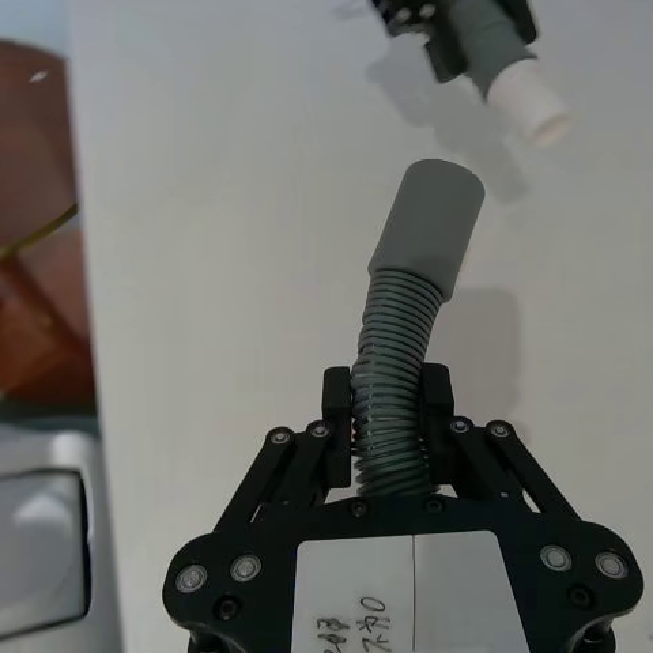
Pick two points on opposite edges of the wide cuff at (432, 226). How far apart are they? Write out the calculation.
True size ~ 2.7 cm
Edge pixels: (389, 212), (469, 239)
Size in the image = sqrt((469 - 389)**2 + (239 - 212)**2) = 84 px
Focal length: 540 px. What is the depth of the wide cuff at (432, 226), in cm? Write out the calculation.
Distance = focal length * true size / size in the image = 540 * 2.7 / 84 = 17.4 cm
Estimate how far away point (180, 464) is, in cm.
21.0
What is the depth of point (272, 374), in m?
0.24
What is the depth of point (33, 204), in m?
0.56
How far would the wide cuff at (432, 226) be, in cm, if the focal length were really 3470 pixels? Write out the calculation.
Distance = focal length * true size / size in the image = 3470 * 2.7 / 84 = 111.5 cm
